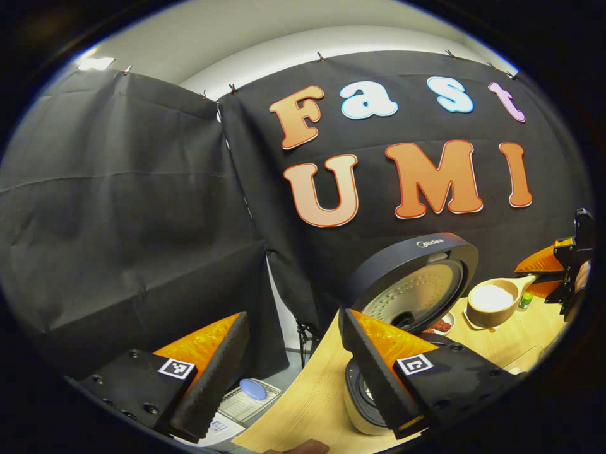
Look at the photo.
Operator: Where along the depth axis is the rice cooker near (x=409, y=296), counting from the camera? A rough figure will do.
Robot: From where the picture was taken, the rice cooker near (x=409, y=296) is about 26 cm away.
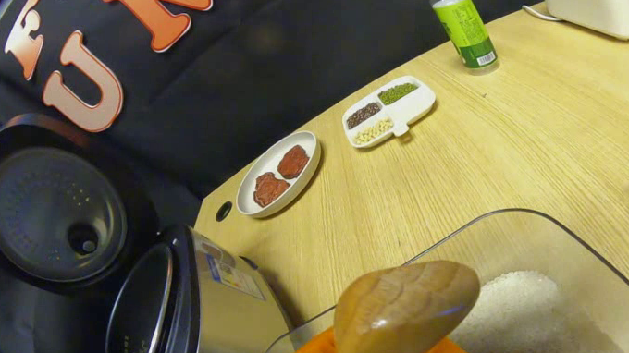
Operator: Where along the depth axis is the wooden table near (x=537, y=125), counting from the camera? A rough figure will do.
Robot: From where the picture was taken, the wooden table near (x=537, y=125) is about 28 cm away.
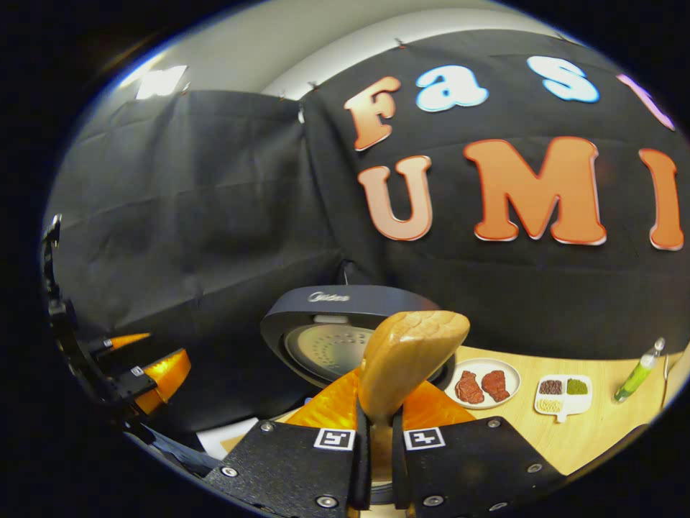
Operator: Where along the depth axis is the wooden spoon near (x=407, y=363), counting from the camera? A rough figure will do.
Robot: From where the picture was taken, the wooden spoon near (x=407, y=363) is about 7 cm away.
